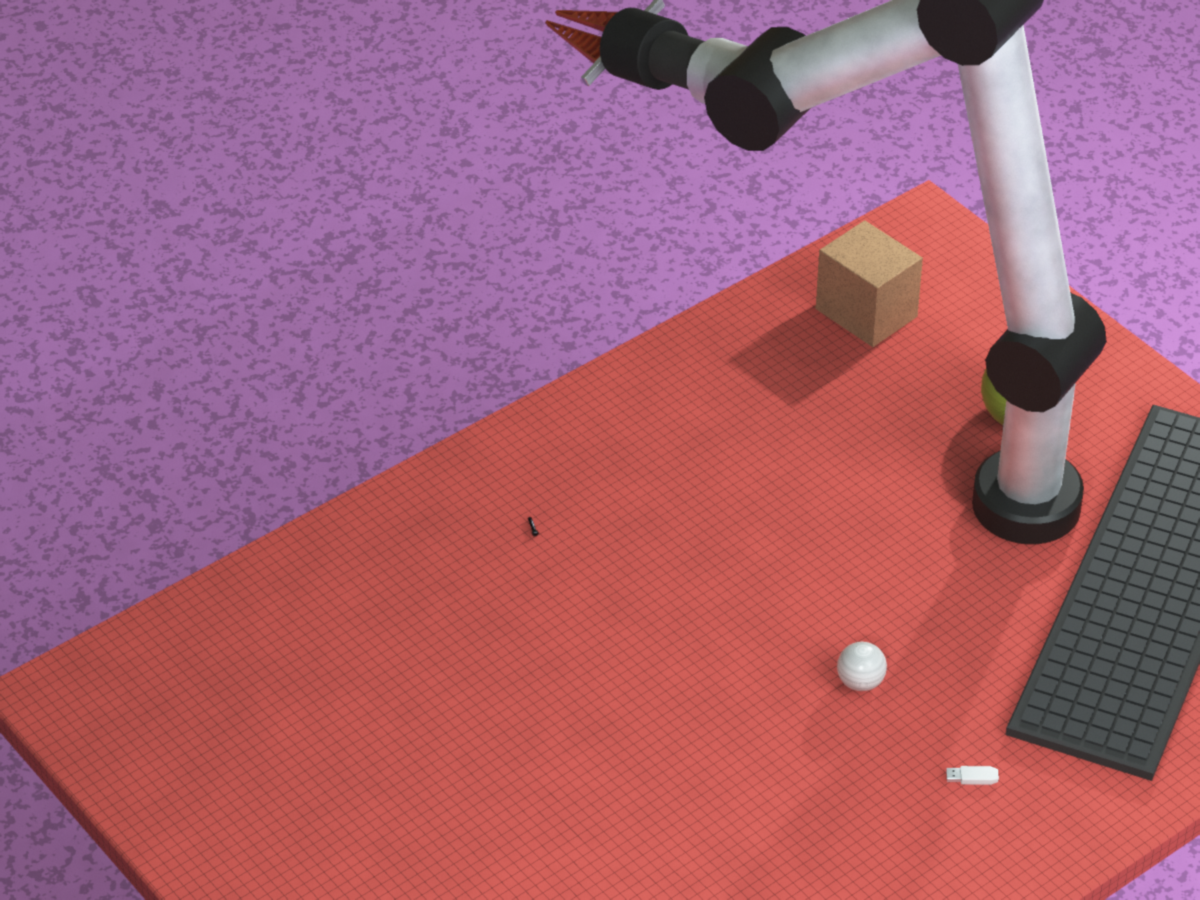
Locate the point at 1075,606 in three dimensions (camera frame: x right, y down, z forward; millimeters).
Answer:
(419, 138, 2984)

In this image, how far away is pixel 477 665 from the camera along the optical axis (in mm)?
2957

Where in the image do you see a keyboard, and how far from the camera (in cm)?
(1127, 615), 297.7 cm

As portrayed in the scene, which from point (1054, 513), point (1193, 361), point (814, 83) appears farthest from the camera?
point (1193, 361)

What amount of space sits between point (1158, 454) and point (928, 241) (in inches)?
14.56

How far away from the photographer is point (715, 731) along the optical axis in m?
2.903

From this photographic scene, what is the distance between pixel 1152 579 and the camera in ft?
9.881

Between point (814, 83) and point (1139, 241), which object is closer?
point (814, 83)

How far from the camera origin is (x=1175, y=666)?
9.626ft

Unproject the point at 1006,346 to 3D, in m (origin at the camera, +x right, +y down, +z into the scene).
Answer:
(0.350, -0.089, 2.922)

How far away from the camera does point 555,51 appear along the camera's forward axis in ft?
15.057

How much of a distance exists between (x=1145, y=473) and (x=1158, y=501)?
0.121ft

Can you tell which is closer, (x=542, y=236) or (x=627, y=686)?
(x=627, y=686)

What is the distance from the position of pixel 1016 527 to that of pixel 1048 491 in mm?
43

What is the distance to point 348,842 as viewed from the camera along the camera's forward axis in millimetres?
2816

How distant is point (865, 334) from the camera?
3.246 m

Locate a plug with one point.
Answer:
(972, 775)

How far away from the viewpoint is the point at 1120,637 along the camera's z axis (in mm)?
2958

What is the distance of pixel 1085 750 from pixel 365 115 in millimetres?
1906
